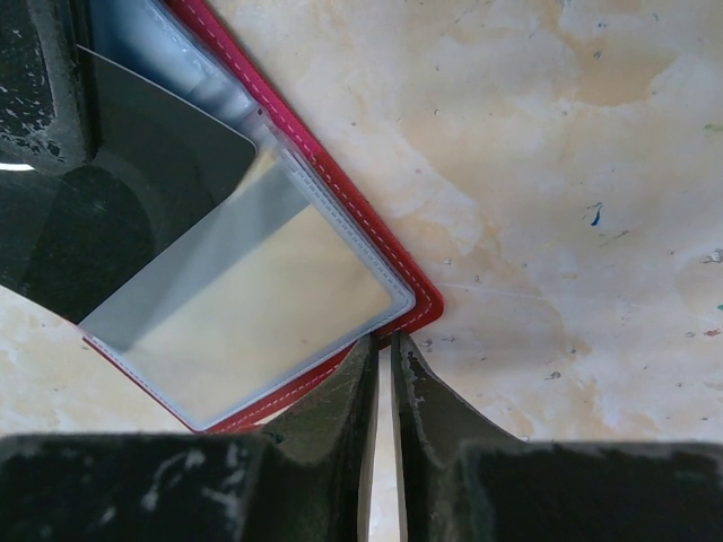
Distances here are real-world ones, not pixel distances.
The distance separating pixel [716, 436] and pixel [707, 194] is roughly 9 cm.
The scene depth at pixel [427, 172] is 12 cm.
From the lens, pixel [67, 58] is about 10 cm away.
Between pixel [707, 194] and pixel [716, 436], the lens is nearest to pixel [707, 194].
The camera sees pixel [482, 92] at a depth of 11 cm.
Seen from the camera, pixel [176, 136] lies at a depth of 12 cm.
